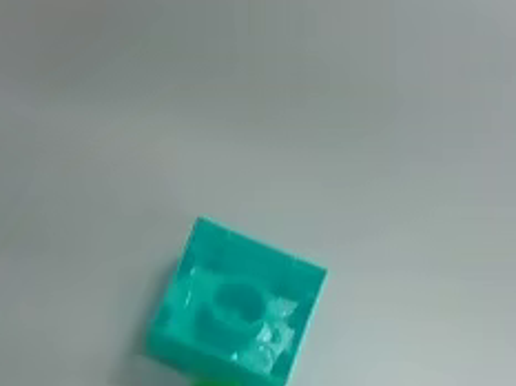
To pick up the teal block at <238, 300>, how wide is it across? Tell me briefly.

3.1 centimetres

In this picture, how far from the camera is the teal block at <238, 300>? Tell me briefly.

Roughly 29.5 centimetres.

